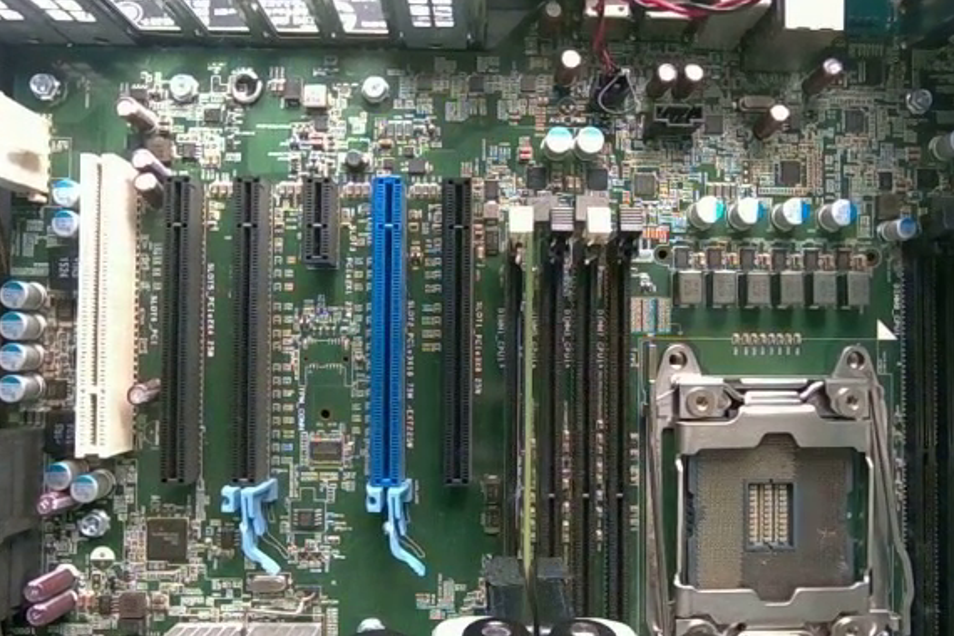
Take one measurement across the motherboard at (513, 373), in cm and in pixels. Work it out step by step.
Real span: about 28.2 cm
Edges: (0, 383), (929, 366)
Span in the image = sqrt((929 - 0)^2 + (383 - 366)^2) = 929 px
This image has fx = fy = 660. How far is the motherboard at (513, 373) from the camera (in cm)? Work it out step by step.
Depth = focal length * real span / span in the image = 660 * 28.2 / 929 = 20.0 cm
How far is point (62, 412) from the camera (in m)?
0.198
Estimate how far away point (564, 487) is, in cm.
20.1
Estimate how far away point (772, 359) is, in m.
0.206
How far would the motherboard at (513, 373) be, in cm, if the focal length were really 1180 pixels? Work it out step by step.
Depth = focal length * real span / span in the image = 1180 * 28.2 / 929 = 35.8 cm
